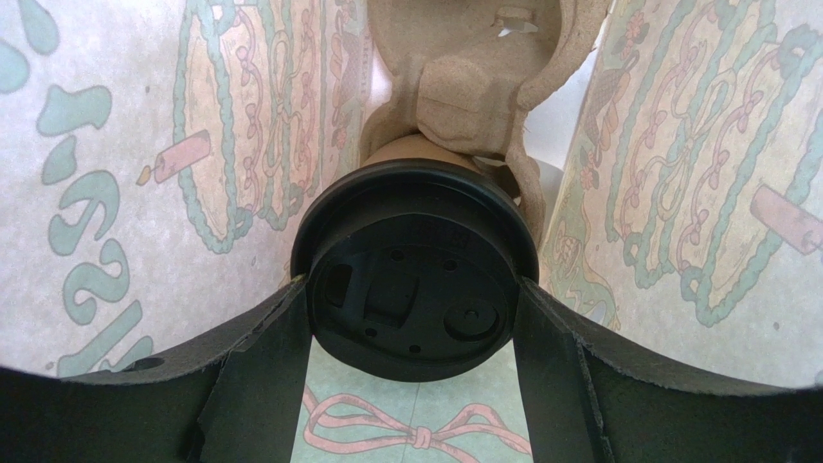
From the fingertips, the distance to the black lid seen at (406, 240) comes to 2.8 centimetres.
